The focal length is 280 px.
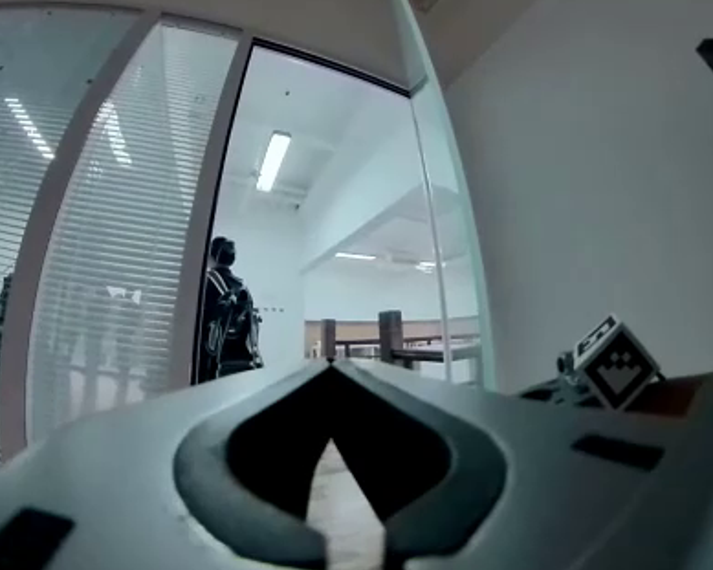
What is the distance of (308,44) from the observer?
96.1 cm

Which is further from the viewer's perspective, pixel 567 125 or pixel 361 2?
pixel 361 2

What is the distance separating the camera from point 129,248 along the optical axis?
606 mm

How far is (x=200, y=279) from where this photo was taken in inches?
27.55

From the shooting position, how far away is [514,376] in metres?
0.891

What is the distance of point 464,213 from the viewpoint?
1044 millimetres

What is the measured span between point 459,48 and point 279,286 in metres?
3.936

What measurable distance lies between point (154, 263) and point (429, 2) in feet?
9.181

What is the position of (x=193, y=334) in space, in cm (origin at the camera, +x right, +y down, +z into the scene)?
(-42.6, 14.6, 67.5)

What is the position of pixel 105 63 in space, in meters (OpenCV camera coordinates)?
(-0.898, -0.742, 0.546)

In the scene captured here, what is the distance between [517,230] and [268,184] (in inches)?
118.89

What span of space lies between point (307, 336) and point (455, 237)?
3741 mm

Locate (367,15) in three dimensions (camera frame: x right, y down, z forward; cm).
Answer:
(10.5, -166.5, 122.5)

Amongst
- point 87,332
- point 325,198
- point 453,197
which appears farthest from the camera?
point 325,198

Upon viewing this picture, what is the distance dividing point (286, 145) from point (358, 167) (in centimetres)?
84.0

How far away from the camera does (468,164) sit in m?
1.040

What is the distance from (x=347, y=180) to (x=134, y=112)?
103.66 inches

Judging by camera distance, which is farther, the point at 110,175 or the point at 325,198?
the point at 325,198

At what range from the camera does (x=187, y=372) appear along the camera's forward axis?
65.3 centimetres

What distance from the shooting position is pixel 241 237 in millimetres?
4140

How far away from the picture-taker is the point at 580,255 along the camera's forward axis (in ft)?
2.399

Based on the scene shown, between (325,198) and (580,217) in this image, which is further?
(325,198)

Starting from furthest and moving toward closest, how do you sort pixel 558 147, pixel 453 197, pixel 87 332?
pixel 453 197 > pixel 558 147 > pixel 87 332
